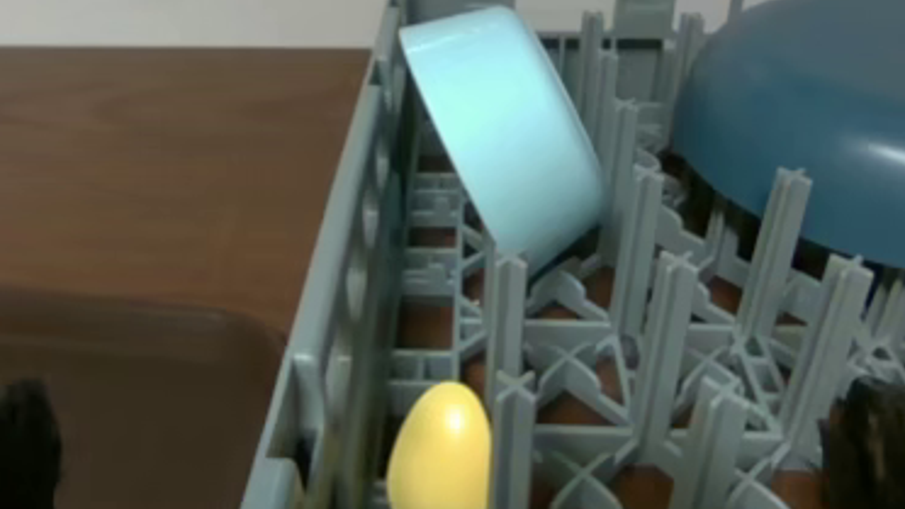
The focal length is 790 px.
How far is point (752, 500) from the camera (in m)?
0.254
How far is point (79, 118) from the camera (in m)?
0.525
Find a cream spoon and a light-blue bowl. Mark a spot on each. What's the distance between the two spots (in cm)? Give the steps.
Cream spoon: pixel (441, 471), depth ≈ 23.4 cm
Light-blue bowl: pixel (507, 127), depth ≈ 28.7 cm
Gap across the image ≈ 10.7 cm
Depth gap = 28.7 - 23.4 = 5.3 cm
Total distance = √(gap across the image² + depth gap²) = √(10.7² + 5.3²) = 11.9 cm
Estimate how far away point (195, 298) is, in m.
0.372
